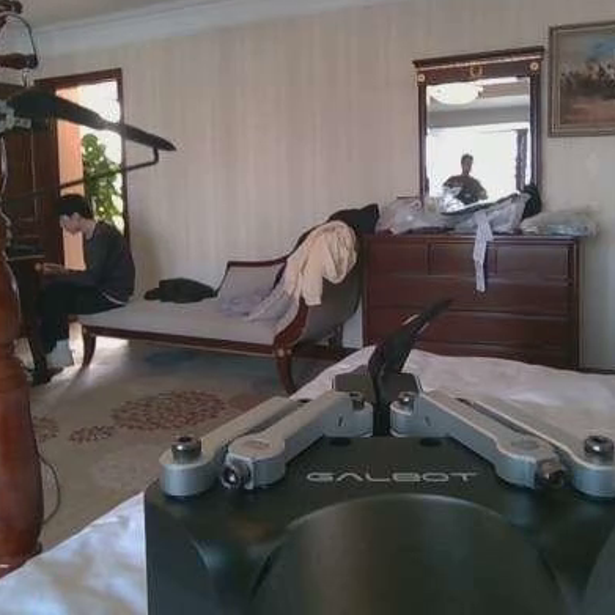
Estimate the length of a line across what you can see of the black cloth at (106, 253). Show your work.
True size ≈ 41.3 cm
Edges: (95, 288), (115, 228)
Size in pixels = sqrt((115 - 95)^2 + (288 - 228)^2) = 63 px
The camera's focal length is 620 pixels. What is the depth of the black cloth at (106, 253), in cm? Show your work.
Depth = focal length * true size / size in pixels = 620 * 41.3 / 63 = 406.4 cm
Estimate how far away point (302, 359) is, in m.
4.092
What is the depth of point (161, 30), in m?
4.591
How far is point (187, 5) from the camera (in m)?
4.468
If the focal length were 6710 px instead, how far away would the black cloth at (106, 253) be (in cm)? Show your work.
Depth = focal length * true size / size in pixels = 6710 * 41.3 / 63 = 4398.8 cm
